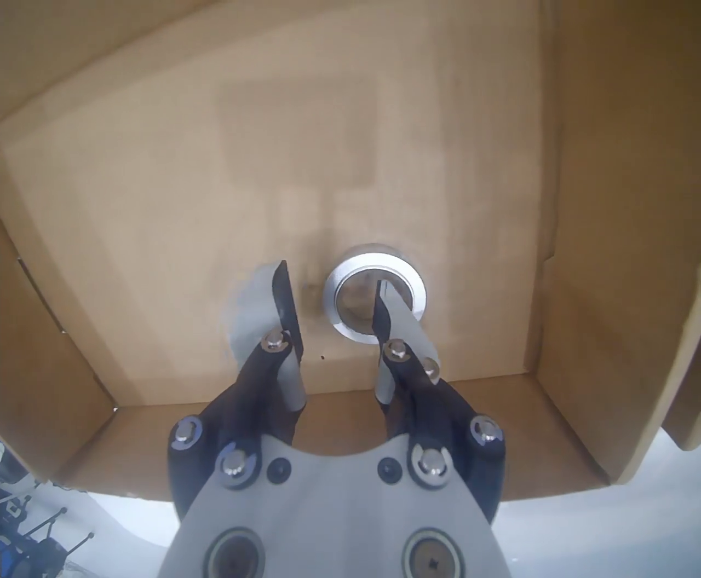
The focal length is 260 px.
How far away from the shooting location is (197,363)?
0.560 ft

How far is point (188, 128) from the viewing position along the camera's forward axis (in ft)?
0.380

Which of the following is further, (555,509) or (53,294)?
(555,509)

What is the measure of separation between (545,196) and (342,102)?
0.097 meters

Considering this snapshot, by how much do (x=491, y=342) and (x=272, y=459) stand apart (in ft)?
0.424

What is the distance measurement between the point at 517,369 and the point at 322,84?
0.577 feet

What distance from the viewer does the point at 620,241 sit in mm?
80

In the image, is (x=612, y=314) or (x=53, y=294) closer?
(x=612, y=314)

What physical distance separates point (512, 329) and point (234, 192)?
0.525ft

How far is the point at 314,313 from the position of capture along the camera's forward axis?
147mm

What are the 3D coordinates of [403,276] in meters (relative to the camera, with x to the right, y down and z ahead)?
(0.031, -0.007, 0.128)

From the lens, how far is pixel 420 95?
4.04 inches

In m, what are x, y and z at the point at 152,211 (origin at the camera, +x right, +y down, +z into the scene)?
(-0.098, -0.041, 0.133)

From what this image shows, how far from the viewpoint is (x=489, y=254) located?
0.124 metres

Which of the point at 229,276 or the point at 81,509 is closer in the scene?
the point at 229,276

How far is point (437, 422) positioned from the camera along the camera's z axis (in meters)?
0.072

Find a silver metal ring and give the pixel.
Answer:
(351, 272)

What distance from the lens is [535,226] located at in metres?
0.116
